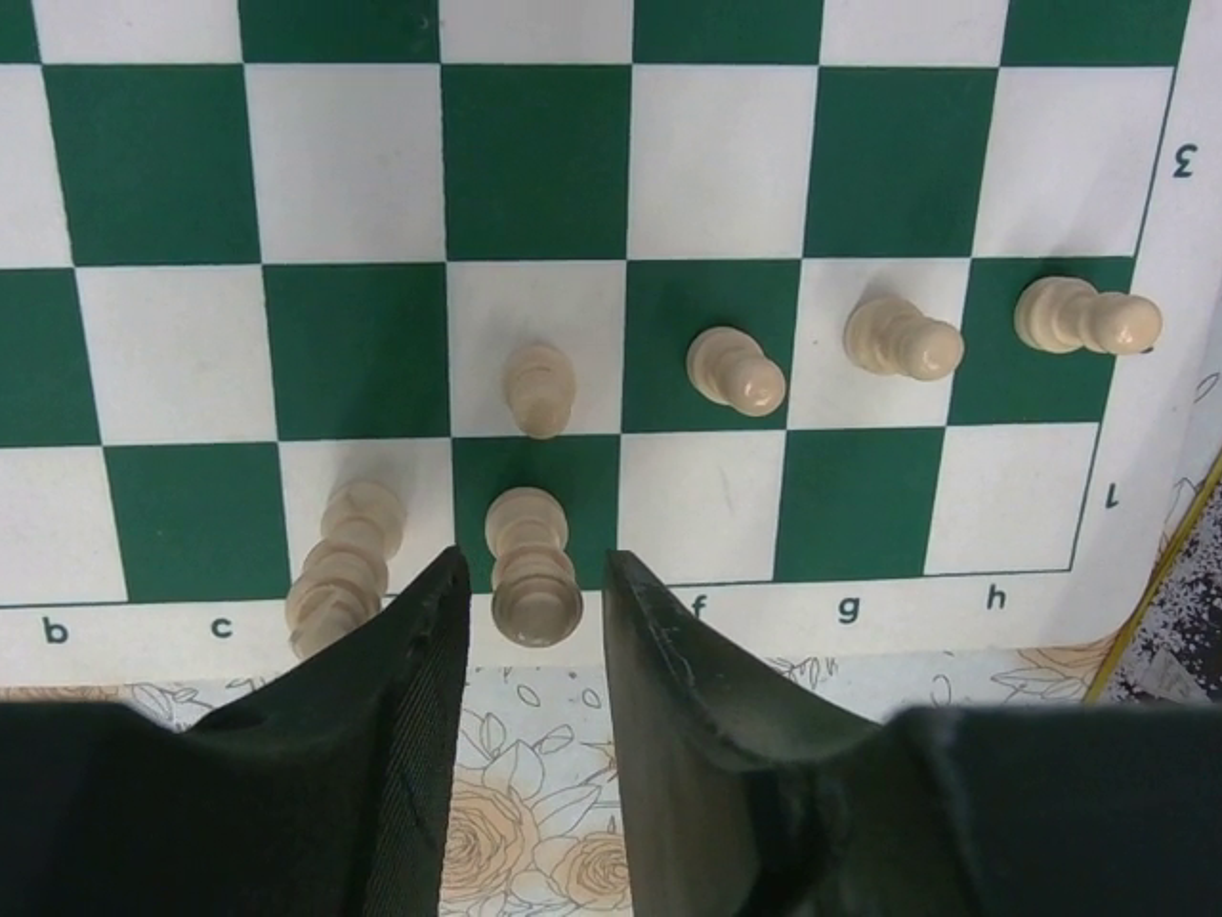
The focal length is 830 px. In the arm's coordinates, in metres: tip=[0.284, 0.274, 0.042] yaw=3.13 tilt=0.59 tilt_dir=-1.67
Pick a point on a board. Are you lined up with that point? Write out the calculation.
Board: pixel (155, 247)
Where the gripper would land: (538, 568)
Gap right in the image ≈ -0.074 m
Gap up in the image ≈ 0.056 m
Image right, in the arm's axes = (cos(yaw), sin(yaw)) = (cos(3.13), sin(3.13)) = (-1.000, 0.012)
Image up, in the arm's axes = (-sin(yaw), cos(yaw)) = (-0.012, -1.000)
Move = gap right × image right + gap up × image up = -0.074 × (-1.000, 0.012) + 0.056 × (-0.012, -1.000) = (0.073, -0.057) m
Goal = tip + move = (0.284, 0.274) + (0.073, -0.057) = (0.357, 0.217) m
Length of the move = √(0.073² + (-0.057)²) = 0.093 m
Lined up (within 0.02 m)? 0.093 ≥ 0.02, so no
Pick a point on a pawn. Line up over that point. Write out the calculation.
Pawn: pixel (1072, 316)
Where the gripper would land: (538, 568)
Gap right in the image ≈ 0.111 m
Gap up in the image ≈ 0.041 m
Image right, in the arm's axes = (cos(yaw), sin(yaw)) = (cos(3.13), sin(3.13)) = (-1.000, 0.012)
Image up, in the arm's axes = (-sin(yaw), cos(yaw)) = (-0.012, -1.000)
Move = gap right × image right + gap up × image up = 0.111 × (-1.000, 0.012) + 0.041 × (-0.012, -1.000) = (-0.111, -0.040) m
Goal = tip + move = (0.284, 0.274) + (-0.111, -0.040) = (0.173, 0.234) m
Length of the move = √((-0.111)² + (-0.040)²) = 0.118 m
Lined up already (within 0.02 m)? 0.118 ≥ 0.02, so no
